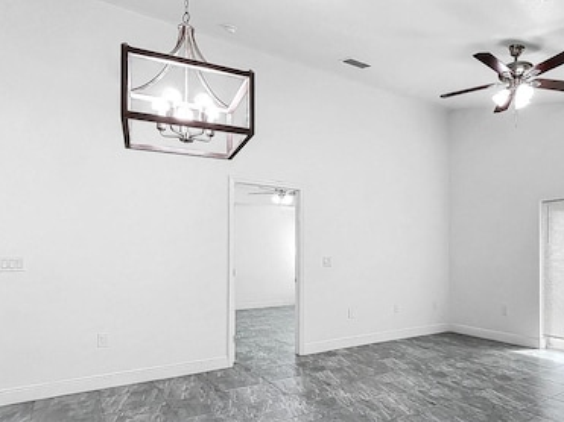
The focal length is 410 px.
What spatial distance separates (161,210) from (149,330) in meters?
1.27

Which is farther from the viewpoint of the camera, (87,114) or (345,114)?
(345,114)

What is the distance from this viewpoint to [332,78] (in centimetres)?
578

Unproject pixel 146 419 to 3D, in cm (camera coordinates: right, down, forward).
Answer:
(-107, 172, 346)

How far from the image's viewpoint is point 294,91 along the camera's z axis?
5.50 m

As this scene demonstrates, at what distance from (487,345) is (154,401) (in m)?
4.35

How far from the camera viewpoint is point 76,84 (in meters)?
4.52

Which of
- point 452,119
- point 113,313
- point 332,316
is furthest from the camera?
point 452,119

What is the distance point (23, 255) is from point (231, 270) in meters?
1.90

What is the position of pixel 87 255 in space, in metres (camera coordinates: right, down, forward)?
(-1.82, 0.47, 4.39)

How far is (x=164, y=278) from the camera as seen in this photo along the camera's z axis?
15.3 ft

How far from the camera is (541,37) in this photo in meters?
3.53

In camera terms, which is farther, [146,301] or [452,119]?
[452,119]

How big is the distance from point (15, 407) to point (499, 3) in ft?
17.4

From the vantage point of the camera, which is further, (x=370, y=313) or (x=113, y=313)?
(x=370, y=313)

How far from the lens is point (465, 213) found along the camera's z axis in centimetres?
628

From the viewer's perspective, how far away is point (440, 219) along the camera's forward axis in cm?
649

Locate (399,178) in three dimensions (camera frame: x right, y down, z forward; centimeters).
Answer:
(183, -49, 618)

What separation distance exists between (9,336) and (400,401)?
11.6ft

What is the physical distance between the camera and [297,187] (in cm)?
539

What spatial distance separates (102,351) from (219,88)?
301 centimetres

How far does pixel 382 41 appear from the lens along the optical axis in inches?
174

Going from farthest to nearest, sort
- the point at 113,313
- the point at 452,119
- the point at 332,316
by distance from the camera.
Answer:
the point at 452,119 > the point at 332,316 > the point at 113,313
